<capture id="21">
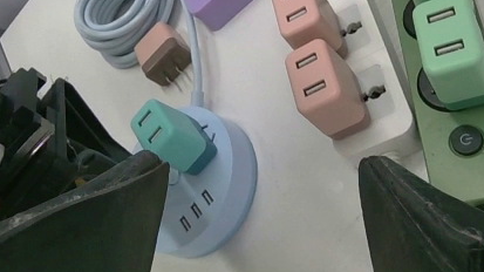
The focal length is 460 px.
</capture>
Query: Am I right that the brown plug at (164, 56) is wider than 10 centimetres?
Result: No.
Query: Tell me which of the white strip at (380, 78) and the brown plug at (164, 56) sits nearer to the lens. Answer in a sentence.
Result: Looking at the white strip at (380, 78) and the brown plug at (164, 56), what sits nearer the lens is the white strip.
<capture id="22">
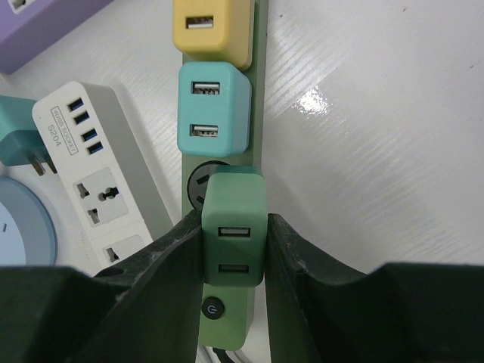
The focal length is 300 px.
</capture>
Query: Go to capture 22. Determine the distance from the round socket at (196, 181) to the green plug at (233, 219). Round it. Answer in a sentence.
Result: The green plug at (233, 219) lies at a distance from the round socket at (196, 181) of about 7 centimetres.
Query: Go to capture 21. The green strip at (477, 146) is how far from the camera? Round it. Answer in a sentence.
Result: The distance between the lens and the green strip at (477, 146) is 22 centimetres.
